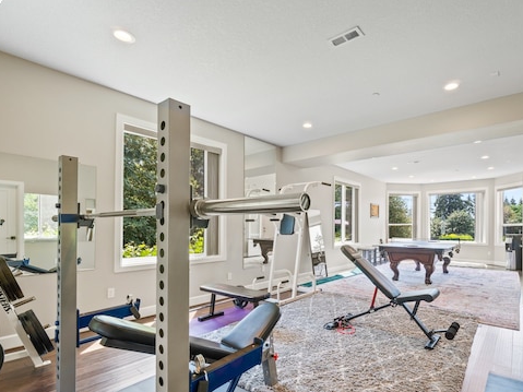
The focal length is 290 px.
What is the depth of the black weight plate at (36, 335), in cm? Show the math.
Endpoints: (24, 311), (48, 352)
True span: about 37.4 cm
Apparent span = sqrt((48 - 24)^2 + (352 - 311)^2) = 48 px
Depth = focal length * true span / apparent span = 290 * 37.4 / 48 = 226.0 cm
